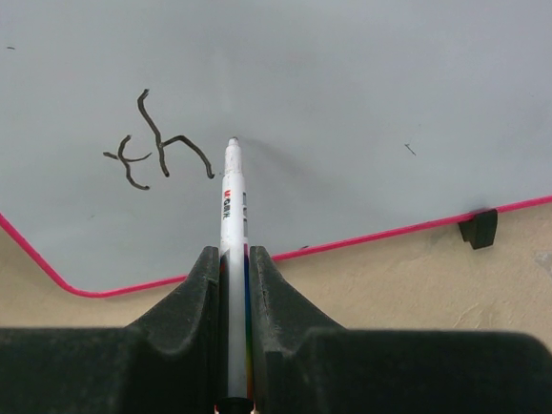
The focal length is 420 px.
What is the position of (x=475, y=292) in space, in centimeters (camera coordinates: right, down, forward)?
(13.6, 5.8, 29.4)

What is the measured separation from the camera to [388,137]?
22.3cm

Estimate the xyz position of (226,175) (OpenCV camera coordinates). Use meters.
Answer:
(-0.022, -0.014, 0.179)

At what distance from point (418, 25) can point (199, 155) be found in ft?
0.382

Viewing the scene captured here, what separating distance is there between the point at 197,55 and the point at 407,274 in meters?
0.207

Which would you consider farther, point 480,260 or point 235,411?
point 480,260

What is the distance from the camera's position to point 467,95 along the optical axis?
0.693 feet

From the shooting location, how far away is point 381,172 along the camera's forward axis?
0.239 meters

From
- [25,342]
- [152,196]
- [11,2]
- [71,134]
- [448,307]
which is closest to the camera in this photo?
[25,342]

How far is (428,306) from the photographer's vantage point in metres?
0.293

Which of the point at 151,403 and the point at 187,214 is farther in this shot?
the point at 187,214

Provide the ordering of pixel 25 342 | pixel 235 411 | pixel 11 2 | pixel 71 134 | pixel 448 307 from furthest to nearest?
pixel 448 307 → pixel 71 134 → pixel 11 2 → pixel 235 411 → pixel 25 342

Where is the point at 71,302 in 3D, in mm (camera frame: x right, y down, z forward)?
(-158, 74, 306)

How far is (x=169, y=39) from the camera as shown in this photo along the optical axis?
17.1 cm

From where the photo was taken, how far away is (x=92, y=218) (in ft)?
0.768

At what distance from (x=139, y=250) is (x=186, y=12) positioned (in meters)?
0.149

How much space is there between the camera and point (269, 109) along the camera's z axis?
201mm

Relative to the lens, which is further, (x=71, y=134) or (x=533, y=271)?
(x=533, y=271)

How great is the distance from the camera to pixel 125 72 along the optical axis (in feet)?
0.584

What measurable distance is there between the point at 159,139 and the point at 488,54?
0.523 feet

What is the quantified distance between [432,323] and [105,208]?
0.748 ft

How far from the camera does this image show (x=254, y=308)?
91 mm

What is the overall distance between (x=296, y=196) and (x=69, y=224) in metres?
0.135
